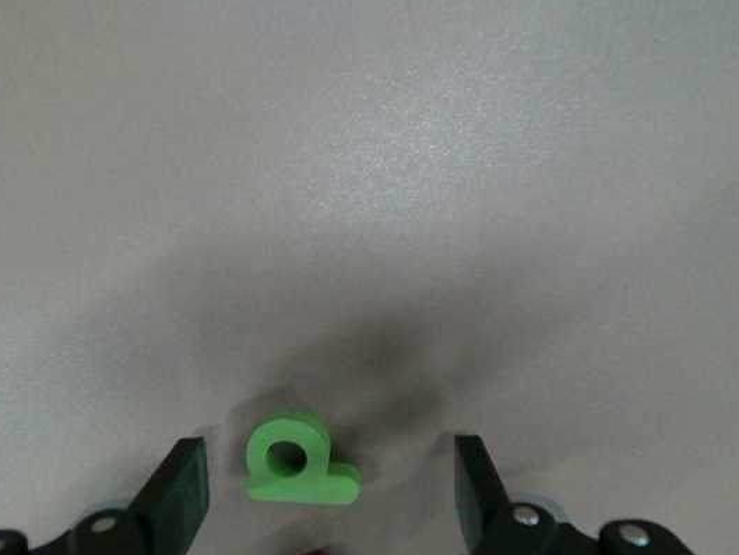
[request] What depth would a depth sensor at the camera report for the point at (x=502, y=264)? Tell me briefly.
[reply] Looks like 15.4 centimeters.
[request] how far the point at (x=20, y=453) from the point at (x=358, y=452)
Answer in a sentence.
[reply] The distance is about 10.2 centimeters.
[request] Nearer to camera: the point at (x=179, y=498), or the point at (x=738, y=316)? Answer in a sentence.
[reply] The point at (x=179, y=498) is nearer the lens.
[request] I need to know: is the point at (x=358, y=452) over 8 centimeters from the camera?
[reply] yes
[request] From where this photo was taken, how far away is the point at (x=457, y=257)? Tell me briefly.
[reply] Around 15.4 centimeters.
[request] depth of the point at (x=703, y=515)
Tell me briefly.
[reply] About 15.9 centimeters from the camera.
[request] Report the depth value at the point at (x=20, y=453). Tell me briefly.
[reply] Estimated at 16.3 centimeters.
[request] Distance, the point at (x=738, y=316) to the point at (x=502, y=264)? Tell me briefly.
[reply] ~6.9 centimeters
